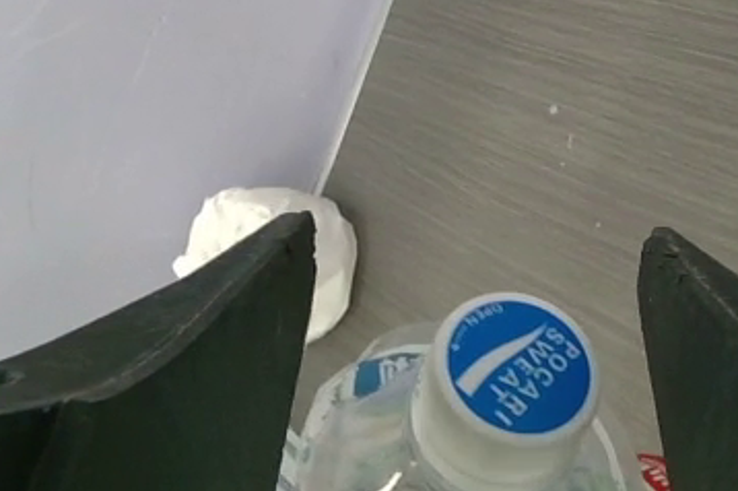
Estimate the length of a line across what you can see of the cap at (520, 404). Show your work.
Physical size ≈ 2.7 cm
Edges: (426, 363), (582, 431)
Size in pixels = √((582 - 426)² + (431 - 363)²) = 170 px
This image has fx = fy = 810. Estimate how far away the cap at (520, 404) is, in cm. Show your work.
Depth = focal length × physical size / size in pixels = 810 × 2.7 / 170 = 12.9 cm
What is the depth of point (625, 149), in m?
0.566
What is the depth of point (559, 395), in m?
0.131
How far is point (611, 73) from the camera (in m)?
0.585
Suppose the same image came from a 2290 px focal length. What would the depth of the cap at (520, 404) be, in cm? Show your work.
Depth = focal length × physical size / size in pixels = 2290 × 2.7 / 170 = 36.4 cm
